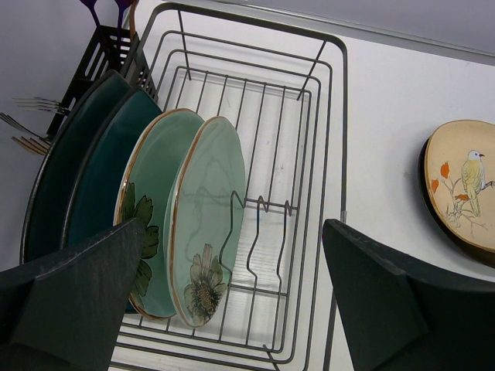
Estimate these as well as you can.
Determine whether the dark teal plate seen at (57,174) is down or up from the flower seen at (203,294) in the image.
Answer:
up
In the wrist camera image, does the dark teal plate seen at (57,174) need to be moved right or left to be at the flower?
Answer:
right
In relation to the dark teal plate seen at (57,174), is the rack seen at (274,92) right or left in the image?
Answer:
right
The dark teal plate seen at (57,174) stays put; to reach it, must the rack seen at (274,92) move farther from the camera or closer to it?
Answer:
closer
